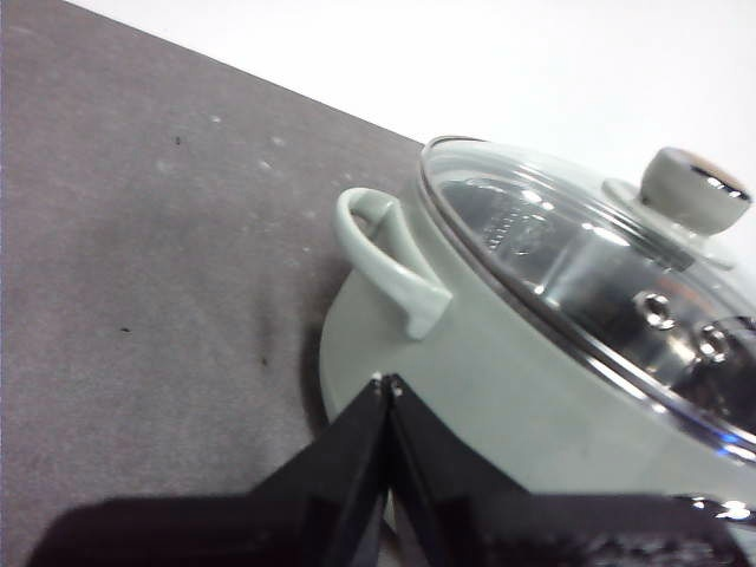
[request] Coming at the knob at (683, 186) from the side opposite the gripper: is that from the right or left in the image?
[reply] Right.
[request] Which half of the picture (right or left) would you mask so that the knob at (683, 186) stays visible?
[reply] Left.
